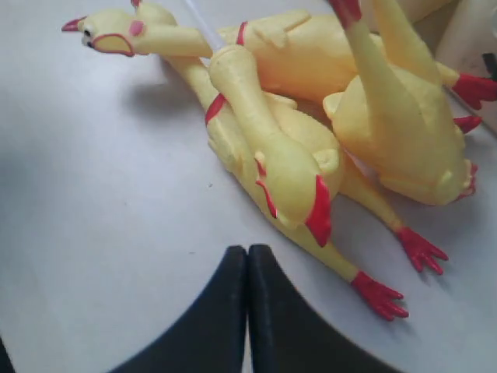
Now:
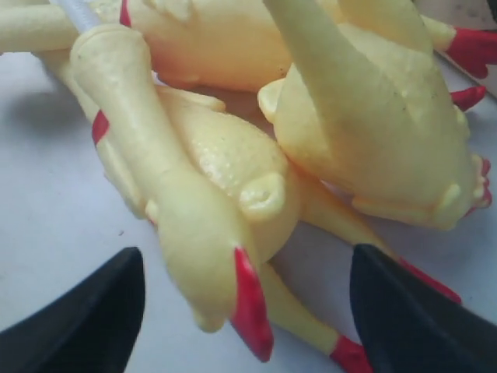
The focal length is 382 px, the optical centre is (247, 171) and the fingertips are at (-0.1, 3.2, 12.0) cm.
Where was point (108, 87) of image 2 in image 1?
[235, 82]
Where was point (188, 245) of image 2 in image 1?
[288, 171]
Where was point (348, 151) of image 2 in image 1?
[384, 136]
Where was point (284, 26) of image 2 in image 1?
[359, 56]
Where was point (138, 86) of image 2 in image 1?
[253, 84]
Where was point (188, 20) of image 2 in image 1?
[283, 48]
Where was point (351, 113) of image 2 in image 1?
[389, 111]
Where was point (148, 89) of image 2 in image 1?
[258, 87]
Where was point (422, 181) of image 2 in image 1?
[428, 164]
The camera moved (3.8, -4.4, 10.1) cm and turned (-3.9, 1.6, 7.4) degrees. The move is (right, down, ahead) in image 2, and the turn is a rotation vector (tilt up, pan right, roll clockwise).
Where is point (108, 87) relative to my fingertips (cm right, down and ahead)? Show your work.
Same point in image 1: (235, 82)
Lens distortion: small
Corrected for the turn = (235, 82) rotated by (3.9, -1.6, -7.4) degrees = (211, 57)
Parallax in x = 211 - 108 = 103 px
Pixels from centre = 211 - 247 = -36 px
Depth = (focal length × move right - pixels from centre × move ahead) / parallax = (382 × 3.8 - (-36) × 10.1) / 103 = (1451.6 - (-363.6)) / 103 = 1815.2 / 103 = 17.6 cm
Right of the camera = (x - centre x) × depth / focal length = (108 - 247) × 17.6 / 382 = -6.4 cm
Down from the camera = (y - centre y) × depth / focal length = (87 - 171) × 17.6 / 382 = -3.9 cm
From the fingertips = (right, down, depth) - fingertips = (-6.4, -3.9, 17.6) - (-0.1, 3.2, 12.0) = (-6.3, -7.1, 5.6) cm
Between the fingers? no
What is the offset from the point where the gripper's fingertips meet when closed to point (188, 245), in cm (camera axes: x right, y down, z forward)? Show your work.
Same point in image 1: (288, 171)
Lens distortion: small
Corrected for the turn = (288, 171) rotated by (3.9, -1.6, -7.4) degrees = (275, 140)
Parallax in y = 140 - 245 = -105 px
Pixels from centre = 140 - 171 = -31 px
Depth = (focal length × move down - pixels from centre × move ahead) / parallax = (382 × (-4.4) - (-31) × 10.1) / (-105) = (-1680.8 - (-313.1)) / (-105) = -1367.7 / (-105) = 13.0 cm
Right of the camera = (x - centre x) × depth / focal length = (188 - 247) × 13.0 / 382 = -2.0 cm
Down from the camera = (y - centre y) × depth / focal length = (245 - 171) × 13.0 / 382 = 2.5 cm
From the fingertips = (right, down, depth) - fingertips = (-2.0, 2.5, 13.0) - (-0.1, 3.2, 12.0) = (-1.9, -0.7, 1.0) cm
Between the fingers? maybe
